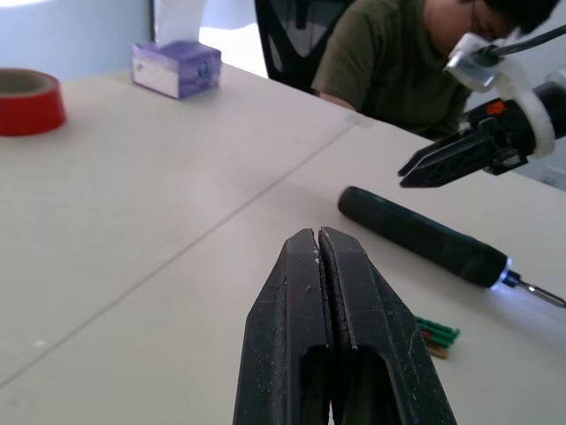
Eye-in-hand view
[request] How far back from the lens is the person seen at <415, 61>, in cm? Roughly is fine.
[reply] Approx. 83 centimeters
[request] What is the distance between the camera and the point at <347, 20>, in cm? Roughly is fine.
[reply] Approx. 83 centimeters
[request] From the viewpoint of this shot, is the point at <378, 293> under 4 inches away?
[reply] Yes
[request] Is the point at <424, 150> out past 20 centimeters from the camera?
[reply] Yes
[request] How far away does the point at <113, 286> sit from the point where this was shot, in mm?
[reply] Approx. 262 millimeters
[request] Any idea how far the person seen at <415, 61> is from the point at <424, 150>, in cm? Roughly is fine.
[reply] Approx. 63 centimeters
